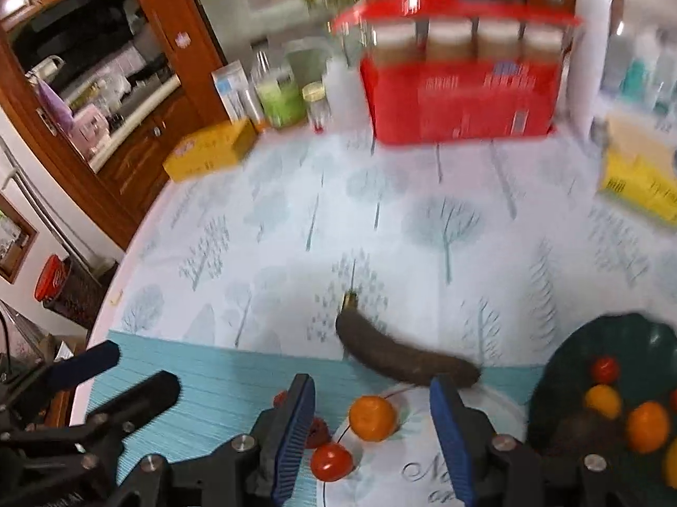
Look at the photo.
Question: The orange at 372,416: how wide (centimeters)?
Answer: 3.8 cm.

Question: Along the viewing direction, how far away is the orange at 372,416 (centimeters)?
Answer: 23.6 cm.

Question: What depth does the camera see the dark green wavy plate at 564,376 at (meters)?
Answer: 0.232 m.

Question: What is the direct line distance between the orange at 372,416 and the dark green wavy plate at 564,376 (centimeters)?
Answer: 16.5 cm.

